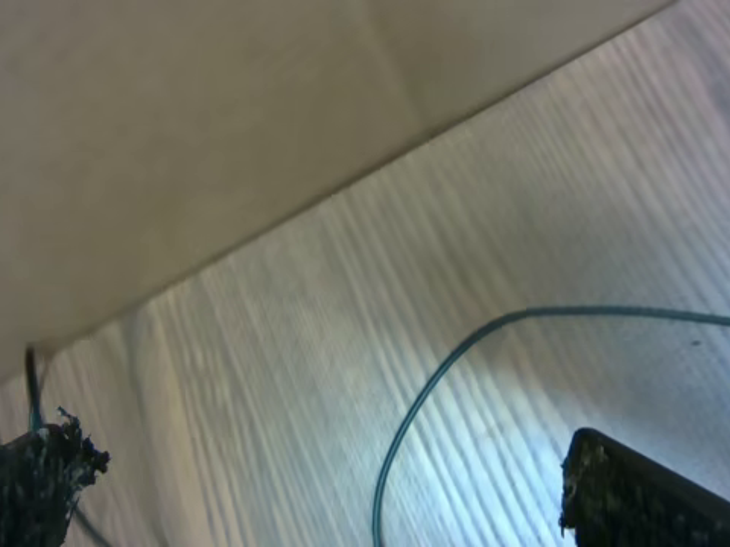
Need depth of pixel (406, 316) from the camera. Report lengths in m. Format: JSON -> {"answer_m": 0.283}
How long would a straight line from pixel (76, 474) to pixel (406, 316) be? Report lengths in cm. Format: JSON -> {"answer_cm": 21.1}
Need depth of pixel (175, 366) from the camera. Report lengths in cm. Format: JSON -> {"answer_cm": 31.9}
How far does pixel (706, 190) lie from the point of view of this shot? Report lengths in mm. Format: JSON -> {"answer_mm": 252}
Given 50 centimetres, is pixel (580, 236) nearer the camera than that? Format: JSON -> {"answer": true}
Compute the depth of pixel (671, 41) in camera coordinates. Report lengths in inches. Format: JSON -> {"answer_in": 10.4}
